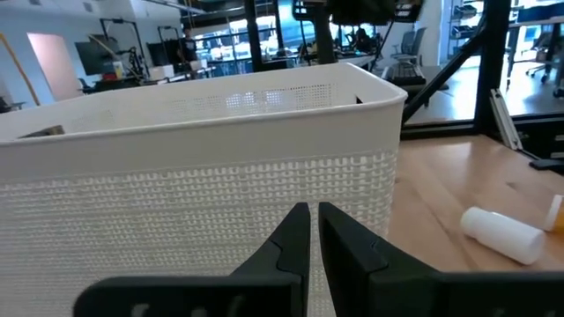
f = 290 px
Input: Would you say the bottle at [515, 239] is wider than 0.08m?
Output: no
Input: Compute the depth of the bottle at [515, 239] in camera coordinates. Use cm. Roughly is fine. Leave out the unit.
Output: 30
